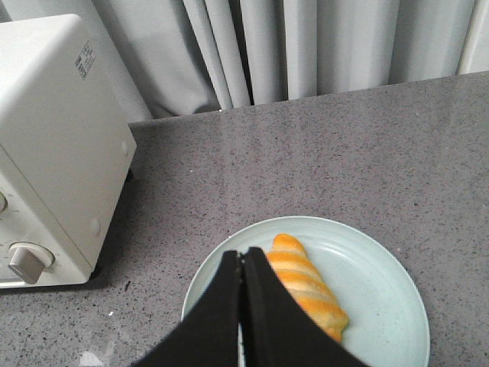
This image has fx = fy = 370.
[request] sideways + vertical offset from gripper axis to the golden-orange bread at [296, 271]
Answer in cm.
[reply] right: 4.3 centimetres, down: 11.5 centimetres
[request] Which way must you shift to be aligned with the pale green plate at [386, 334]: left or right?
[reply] right
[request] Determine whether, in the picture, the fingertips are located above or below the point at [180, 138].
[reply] below
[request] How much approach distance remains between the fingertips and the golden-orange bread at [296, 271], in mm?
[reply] 167 millimetres
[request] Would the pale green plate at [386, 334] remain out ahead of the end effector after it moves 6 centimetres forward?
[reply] yep
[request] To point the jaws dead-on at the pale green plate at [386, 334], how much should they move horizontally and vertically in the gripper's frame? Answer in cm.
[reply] right: 11.5 centimetres, down: 15.9 centimetres
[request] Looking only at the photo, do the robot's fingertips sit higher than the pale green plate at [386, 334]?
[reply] yep
